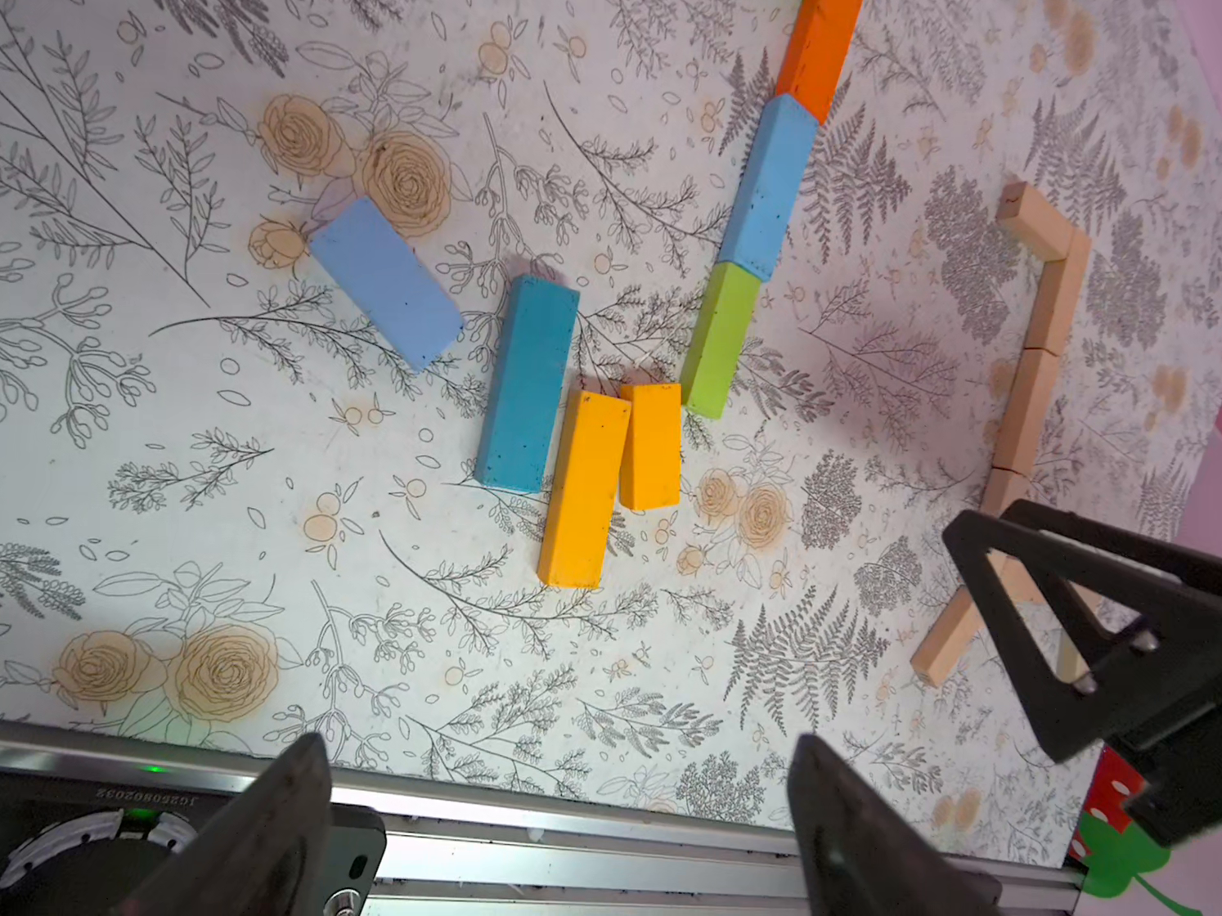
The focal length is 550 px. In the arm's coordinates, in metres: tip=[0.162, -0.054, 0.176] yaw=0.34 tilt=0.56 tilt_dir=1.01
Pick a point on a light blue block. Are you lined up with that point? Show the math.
Light blue block: at (783, 141)
Going straight down, the gripper lands at: (400, 520)
Gap right in the picture ≈ 0.200 m
Gap up in the picture ≈ 0.171 m
Picture right, in the arm's axes = (cos(yaw), sin(yaw)) = (cos(0.34), sin(0.34)) = (0.943, 0.333)
Picture up, in the arm's axes = (-sin(yaw), cos(yaw)) = (-0.333, 0.943)
Move = gap right × picture right + gap up × picture up = 0.200 × (0.943, 0.333) + 0.171 × (-0.333, 0.943) = (0.132, 0.228) m
Goal = tip + move = (0.162, -0.054) + (0.132, 0.228) = (0.294, 0.174) m
Length of the move = √(0.132² + 0.228²) = 0.263 m
Lined up (within 0.02 m)? 0.263 ≥ 0.02, so no
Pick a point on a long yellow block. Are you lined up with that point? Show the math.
Long yellow block: at (598, 416)
Going straight down, the gripper lands at: (400, 520)
Gap right in the picture ≈ 0.091 m
Gap up in the picture ≈ 0.040 m
Picture right, in the arm's axes = (cos(yaw), sin(yaw)) = (cos(0.34), sin(0.34)) = (0.943, 0.333)
Picture up, in the arm's axes = (-sin(yaw), cos(yaw)) = (-0.333, 0.943)
Move = gap right × picture right + gap up × picture up = 0.091 × (0.943, 0.333) + 0.040 × (-0.333, 0.943) = (0.072, 0.068) m
Goal = tip + move = (0.162, -0.054) + (0.072, 0.068) = (0.234, 0.014) m
Length of the move = √(0.072² + 0.068²) = 0.099 m
Lined up (within 0.02 m)? 0.099 ≥ 0.02, so no
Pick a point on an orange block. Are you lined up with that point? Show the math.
Orange block: at (827, 14)
Going straight down, the gripper lands at: (400, 520)
Gap right in the picture ≈ 0.226 m
Gap up in the picture ≈ 0.234 m
Picture right, in the arm's axes = (cos(yaw), sin(yaw)) = (cos(0.34), sin(0.34)) = (0.943, 0.333)
Picture up, in the arm's axes = (-sin(yaw), cos(yaw)) = (-0.333, 0.943)
Move = gap right × picture right + gap up × picture up = 0.226 × (0.943, 0.333) + 0.234 × (-0.333, 0.943) = (0.135, 0.296) m
Goal = tip + move = (0.162, -0.054) + (0.135, 0.296) = (0.297, 0.242) m
Length of the move = √(0.135² + 0.296²) = 0.325 m
Lined up (within 0.02 m)? 0.325 ≥ 0.02, so no
